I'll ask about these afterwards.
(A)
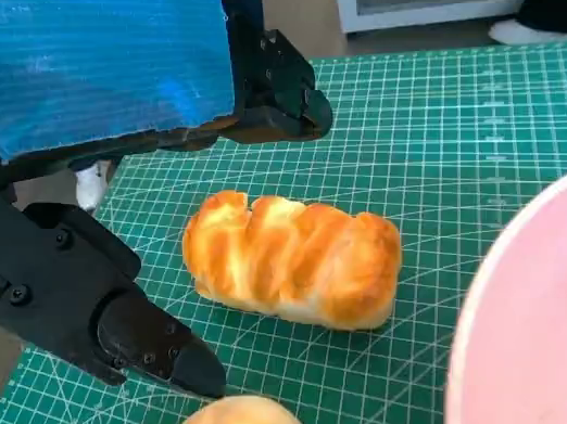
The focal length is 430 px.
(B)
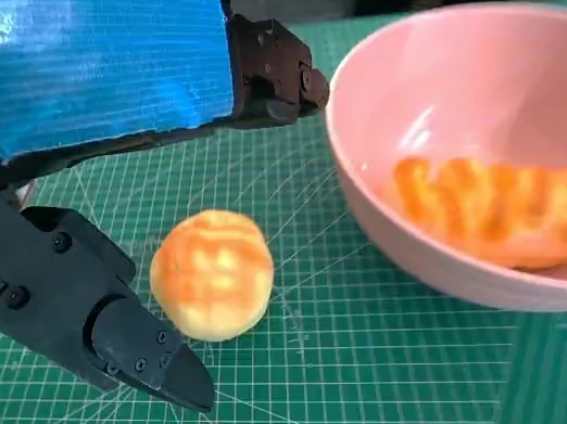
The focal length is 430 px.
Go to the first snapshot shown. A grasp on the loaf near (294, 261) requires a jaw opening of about 6 centimetres.
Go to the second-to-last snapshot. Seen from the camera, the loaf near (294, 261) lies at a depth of 20 centimetres.
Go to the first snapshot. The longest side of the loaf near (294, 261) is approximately 11 centimetres.
